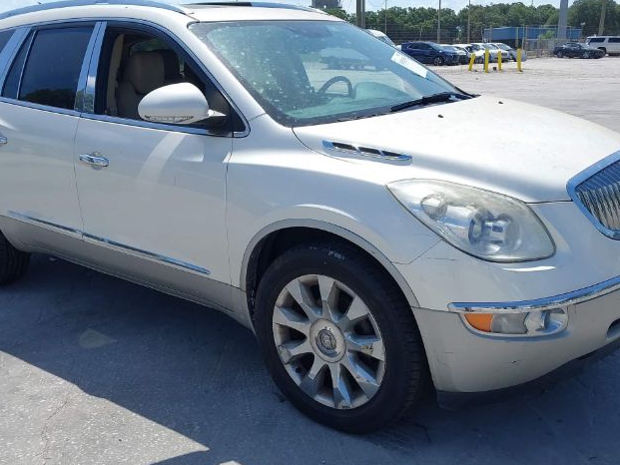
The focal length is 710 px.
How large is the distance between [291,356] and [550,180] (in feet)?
4.34

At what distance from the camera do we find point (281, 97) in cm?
334

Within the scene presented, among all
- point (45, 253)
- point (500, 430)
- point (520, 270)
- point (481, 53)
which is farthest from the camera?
point (481, 53)

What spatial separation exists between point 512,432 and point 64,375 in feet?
7.44

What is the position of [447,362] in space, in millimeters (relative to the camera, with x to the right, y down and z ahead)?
(515, 487, 2667)

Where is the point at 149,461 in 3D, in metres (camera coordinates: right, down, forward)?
(-0.67, 0.95, 2.95)

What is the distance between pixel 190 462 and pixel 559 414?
163 cm

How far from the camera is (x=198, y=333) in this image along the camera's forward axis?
13.8ft

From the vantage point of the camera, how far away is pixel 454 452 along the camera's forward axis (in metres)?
2.93

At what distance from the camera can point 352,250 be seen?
284 cm

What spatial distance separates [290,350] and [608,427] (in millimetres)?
1407

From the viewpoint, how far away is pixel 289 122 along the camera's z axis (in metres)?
3.17

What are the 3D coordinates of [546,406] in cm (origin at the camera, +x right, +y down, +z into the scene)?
(108, 79, 325)

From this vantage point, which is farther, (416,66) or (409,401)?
(416,66)

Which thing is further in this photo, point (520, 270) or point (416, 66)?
point (416, 66)

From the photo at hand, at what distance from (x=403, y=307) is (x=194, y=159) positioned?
1248 millimetres

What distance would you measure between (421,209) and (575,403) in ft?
4.36

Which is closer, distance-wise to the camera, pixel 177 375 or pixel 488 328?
pixel 488 328

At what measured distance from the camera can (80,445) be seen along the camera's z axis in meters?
3.10

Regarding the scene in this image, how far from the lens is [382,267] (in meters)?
2.78

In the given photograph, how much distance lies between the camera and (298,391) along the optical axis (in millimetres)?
3168

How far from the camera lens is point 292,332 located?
3.17 metres

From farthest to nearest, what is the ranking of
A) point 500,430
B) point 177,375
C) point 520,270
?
point 177,375 > point 500,430 > point 520,270
